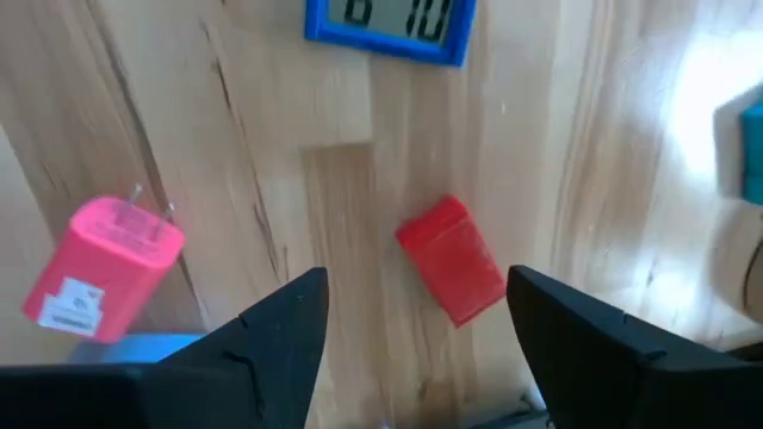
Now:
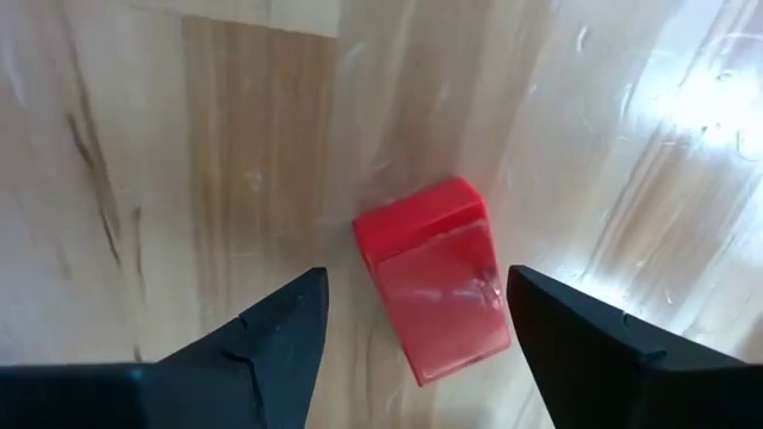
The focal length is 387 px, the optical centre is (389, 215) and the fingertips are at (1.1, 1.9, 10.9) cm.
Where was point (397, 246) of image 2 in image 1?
[424, 238]
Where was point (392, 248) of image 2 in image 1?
[420, 242]
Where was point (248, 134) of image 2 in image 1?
[335, 195]
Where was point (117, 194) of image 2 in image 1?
[275, 242]
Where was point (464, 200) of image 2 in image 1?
[455, 208]
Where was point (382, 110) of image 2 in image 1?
[401, 171]
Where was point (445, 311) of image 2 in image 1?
[459, 275]
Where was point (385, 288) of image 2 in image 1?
[421, 267]
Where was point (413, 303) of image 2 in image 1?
[439, 273]
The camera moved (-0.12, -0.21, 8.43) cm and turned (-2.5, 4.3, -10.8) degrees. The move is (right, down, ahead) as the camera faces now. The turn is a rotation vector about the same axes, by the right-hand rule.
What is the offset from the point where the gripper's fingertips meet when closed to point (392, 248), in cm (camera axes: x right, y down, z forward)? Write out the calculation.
In image 1: (420, 242)
Lens distortion: small
Corrected for the turn = (420, 242) rotated by (2.5, -4.3, 10.8) degrees = (387, 228)
Shift in y = 228 - 248 = -20 px
Pixels from centre = 228 - 215 = 13 px
Depth = (focal length × move down - pixels from centre × move ahead) / shift = (387 × (-0.21) - 13 × 8.43) / (-20) = (-81.27 - 109.59) / (-20) = -190.86 / (-20) = 9.5 cm
Right of the camera = (x - centre x) × depth / focal length = (392 - 389) × 9.5 / 387 = 0.1 cm
Down from the camera = (y - centre y) × depth / focal length = (248 - 215) × 9.5 / 387 = 0.8 cm
Offset = (right, down, depth) - fingertips = (0.1, 0.8, 9.5) - (1.1, 1.9, 10.9) = (-1.0, -1.1, -1.4) cm
If I closed now, would that point be between the fingertips? maybe
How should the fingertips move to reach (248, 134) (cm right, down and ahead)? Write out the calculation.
In image 1: (335, 195)
Lens distortion: small
Corrected for the turn = (335, 195) rotated by (2.5, -4.3, 10.8) degrees = (311, 165)
Shift in x = 311 - 248 = 63 px
Pixels from centre = 311 - 389 = -78 px
Depth = (focal length × move right - pixels from centre × move ahead) / shift = (387 × (-0.12) - (-78) × 8.43) / 63 = (-46.44 - (-657.54)) / 63 = 611.1 / 63 = 9.7 cm
Right of the camera = (x - centre x) × depth / focal length = (248 - 389) × 9.7 / 387 = -3.5 cm
Down from the camera = (y - centre y) × depth / focal length = (134 - 215) × 9.7 / 387 = -2.0 cm
Offset = (right, down, depth) - fingertips = (-3.5, -2.0, 9.7) - (1.1, 1.9, 10.9) = (-4.6, -3.9, -1.2) cm
If I closed now, would that point be between the fingertips? no
